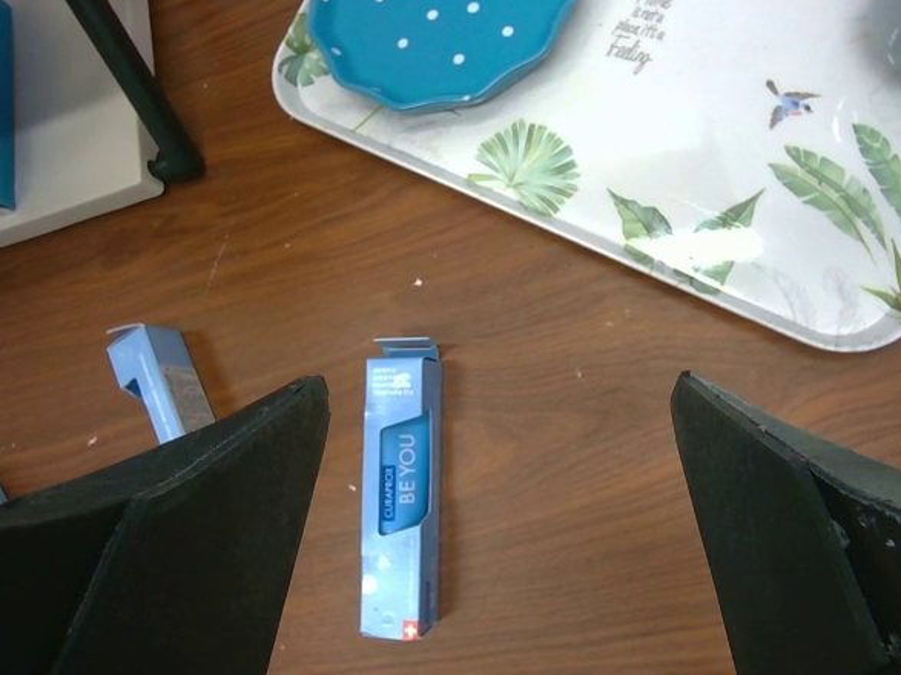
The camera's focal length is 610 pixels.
Input: If you pull the floral-patterned tray near (714, 131) toward the centre of the photo, on which side of it are you, right or left?
Output: Left.
Input: Want the floral-patterned tray near (714, 131) closer to the image centre? Push it from which side, left or right?
Output: Right.
